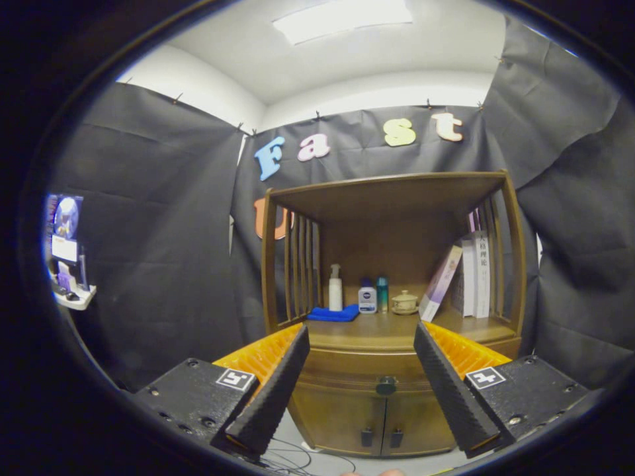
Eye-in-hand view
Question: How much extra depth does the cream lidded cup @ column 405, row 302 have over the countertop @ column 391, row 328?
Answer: 11cm

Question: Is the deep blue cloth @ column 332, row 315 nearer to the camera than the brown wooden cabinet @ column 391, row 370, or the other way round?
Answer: the brown wooden cabinet

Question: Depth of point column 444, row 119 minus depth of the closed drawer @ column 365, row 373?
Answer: 71cm

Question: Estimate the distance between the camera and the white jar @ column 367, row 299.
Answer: 65cm

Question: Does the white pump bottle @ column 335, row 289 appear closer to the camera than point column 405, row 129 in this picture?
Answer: yes

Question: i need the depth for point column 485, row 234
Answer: 42cm

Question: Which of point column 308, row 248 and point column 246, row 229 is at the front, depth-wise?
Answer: point column 308, row 248

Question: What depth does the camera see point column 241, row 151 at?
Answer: 146cm

